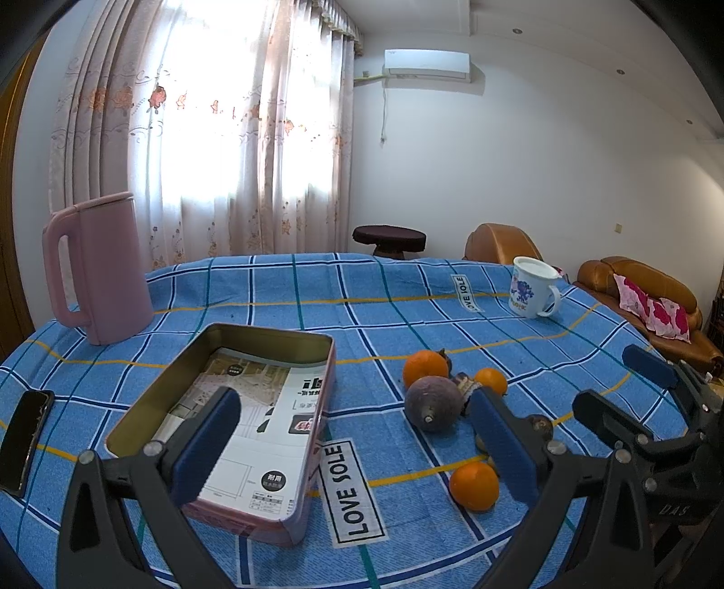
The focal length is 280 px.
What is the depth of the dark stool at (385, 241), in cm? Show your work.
Physical size ≈ 59.8 cm
Edge pixels: (351, 236), (425, 247)
Size in pixels = √((425 − 351)² + (247 − 236)²) = 75 px
Distance from the camera = focal length × physical size ÷ size in pixels = 280 × 59.8 ÷ 75 = 223.3 cm
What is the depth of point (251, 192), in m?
1.285
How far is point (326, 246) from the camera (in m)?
2.293
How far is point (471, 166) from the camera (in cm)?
211.6
